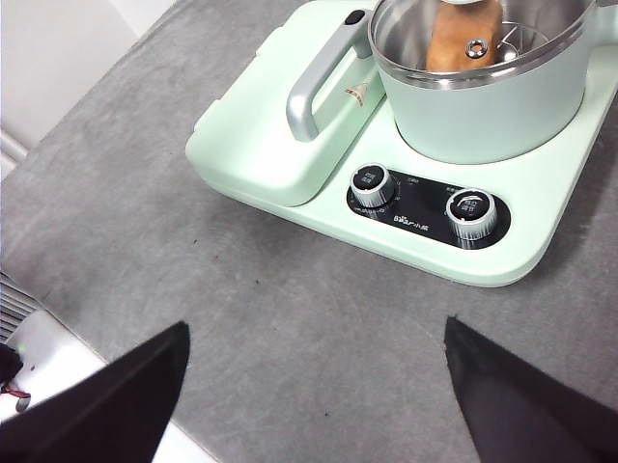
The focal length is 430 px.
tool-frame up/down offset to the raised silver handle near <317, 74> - 6.1 cm up
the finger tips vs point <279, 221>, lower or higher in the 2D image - lower
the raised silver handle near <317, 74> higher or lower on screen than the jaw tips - higher
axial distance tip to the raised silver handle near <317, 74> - 29.5 cm
